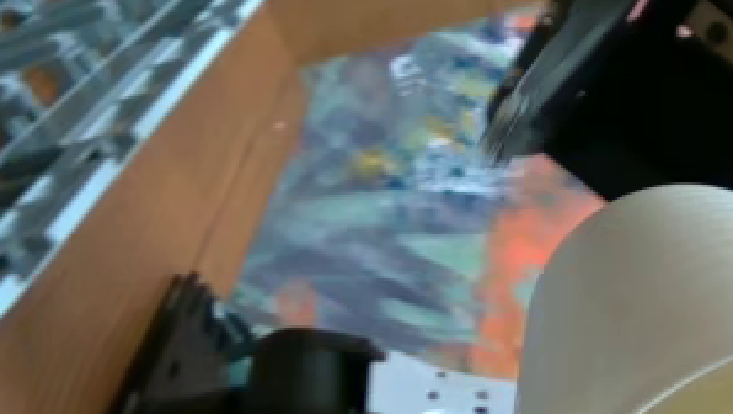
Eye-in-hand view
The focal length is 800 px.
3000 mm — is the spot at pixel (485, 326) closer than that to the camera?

Yep.

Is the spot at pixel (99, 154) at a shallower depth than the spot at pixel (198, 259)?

Yep.

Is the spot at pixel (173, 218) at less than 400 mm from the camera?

Nope.

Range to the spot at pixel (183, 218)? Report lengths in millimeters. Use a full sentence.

The z-distance from the camera to the spot at pixel (183, 218) is 659 mm.

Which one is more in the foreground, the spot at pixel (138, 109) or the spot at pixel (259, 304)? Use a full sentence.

Of the spot at pixel (259, 304) and the spot at pixel (138, 109), the one nearer the lens is the spot at pixel (138, 109).

